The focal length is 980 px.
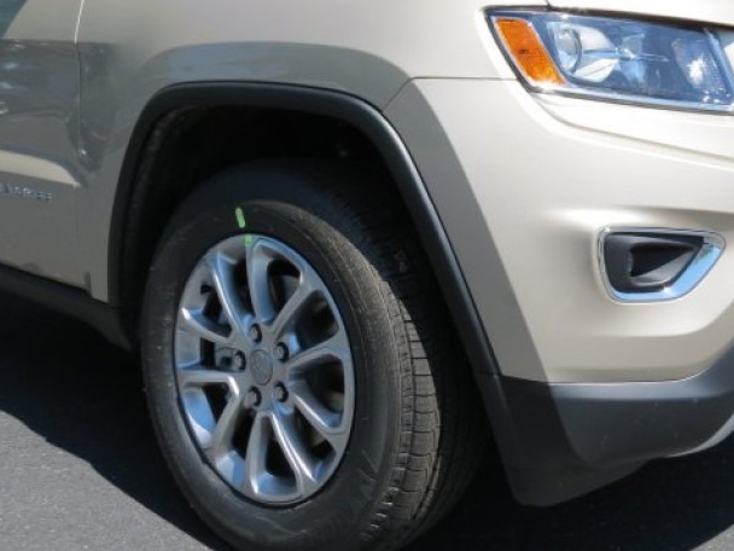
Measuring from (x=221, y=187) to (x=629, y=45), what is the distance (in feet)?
3.10

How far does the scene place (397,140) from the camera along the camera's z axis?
1.84 metres

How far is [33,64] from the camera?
2.65 metres

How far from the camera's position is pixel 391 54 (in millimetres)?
1853

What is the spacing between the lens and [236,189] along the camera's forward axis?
2.19 metres

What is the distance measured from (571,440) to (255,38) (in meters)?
1.05

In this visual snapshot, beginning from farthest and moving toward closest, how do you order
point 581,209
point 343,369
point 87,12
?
point 87,12 > point 343,369 > point 581,209

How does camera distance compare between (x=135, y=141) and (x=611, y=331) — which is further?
(x=135, y=141)

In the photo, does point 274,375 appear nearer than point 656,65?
No

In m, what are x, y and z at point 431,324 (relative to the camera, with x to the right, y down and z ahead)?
(0.13, 0.09, 1.94)

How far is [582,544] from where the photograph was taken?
94.4 inches

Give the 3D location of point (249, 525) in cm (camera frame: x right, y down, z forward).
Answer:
(-26, 54, 220)

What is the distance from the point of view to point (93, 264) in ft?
8.36

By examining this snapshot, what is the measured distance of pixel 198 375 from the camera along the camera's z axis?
231 centimetres

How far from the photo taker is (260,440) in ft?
7.27

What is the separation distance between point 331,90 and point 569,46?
472 millimetres

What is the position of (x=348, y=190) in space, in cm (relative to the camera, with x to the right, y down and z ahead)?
(-4, -18, 204)

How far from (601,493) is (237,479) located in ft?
3.34

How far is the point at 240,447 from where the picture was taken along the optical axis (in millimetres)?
2339

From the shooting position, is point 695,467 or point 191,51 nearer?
point 191,51

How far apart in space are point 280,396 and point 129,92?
0.82m

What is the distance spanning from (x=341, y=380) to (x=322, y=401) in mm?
62

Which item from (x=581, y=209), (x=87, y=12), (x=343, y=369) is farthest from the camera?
(x=87, y=12)
